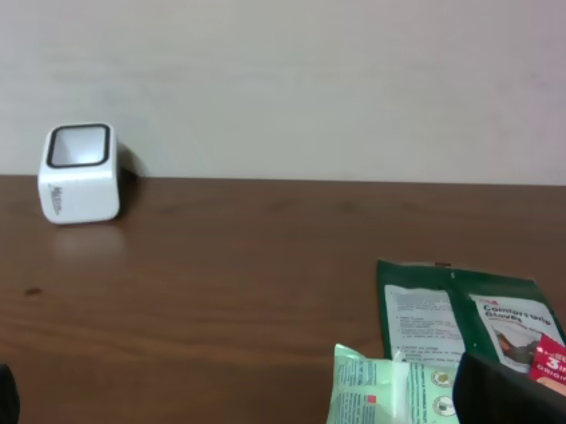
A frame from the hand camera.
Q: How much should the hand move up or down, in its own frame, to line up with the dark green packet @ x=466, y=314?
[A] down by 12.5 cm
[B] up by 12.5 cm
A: A
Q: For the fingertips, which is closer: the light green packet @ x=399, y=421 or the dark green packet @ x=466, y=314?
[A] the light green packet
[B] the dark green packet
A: A
